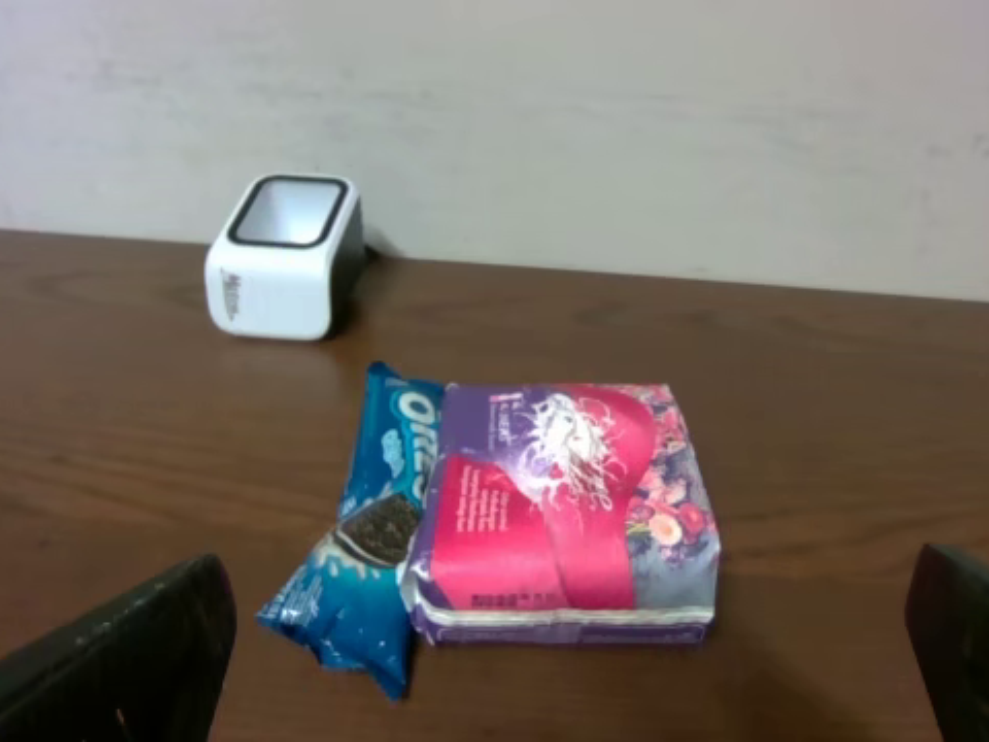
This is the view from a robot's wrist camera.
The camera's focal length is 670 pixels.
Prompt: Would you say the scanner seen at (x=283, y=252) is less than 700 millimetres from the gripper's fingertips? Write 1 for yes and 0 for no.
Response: 1

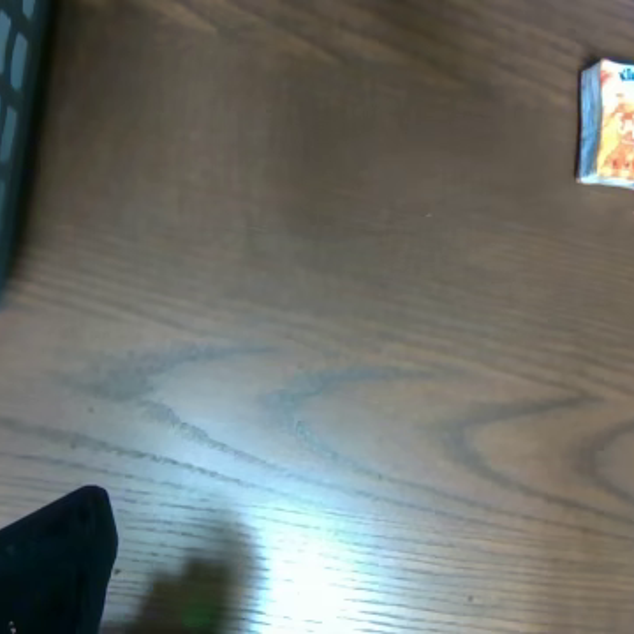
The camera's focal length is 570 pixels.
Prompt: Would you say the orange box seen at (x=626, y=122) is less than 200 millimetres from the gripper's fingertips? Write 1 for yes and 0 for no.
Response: 0

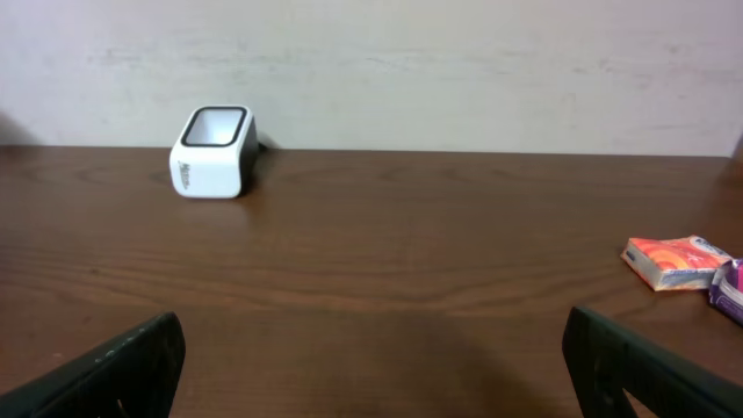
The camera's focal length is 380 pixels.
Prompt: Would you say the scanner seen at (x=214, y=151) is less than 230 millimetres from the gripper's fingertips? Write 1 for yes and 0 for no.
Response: 0

